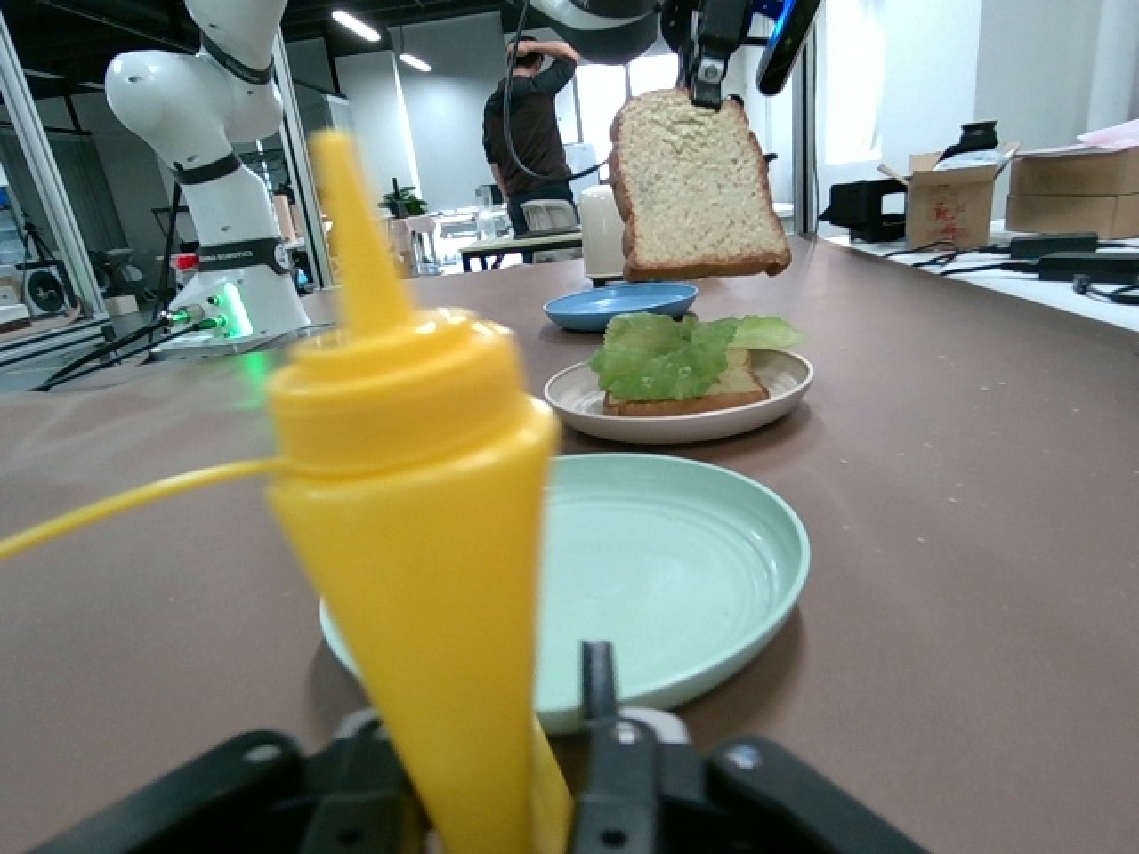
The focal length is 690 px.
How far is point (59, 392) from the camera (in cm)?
84.3
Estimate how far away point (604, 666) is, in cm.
14.5
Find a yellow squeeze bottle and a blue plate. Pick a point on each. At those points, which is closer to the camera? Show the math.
Yellow squeeze bottle: at (417, 445), depth ≈ 7.7 cm
Blue plate: at (582, 312), depth ≈ 82.8 cm
Depths: 7.7 < 82.8
Closer to the camera: yellow squeeze bottle
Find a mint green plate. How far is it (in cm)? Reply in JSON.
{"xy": [678, 561], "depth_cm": 30.2}
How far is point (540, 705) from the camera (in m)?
0.223
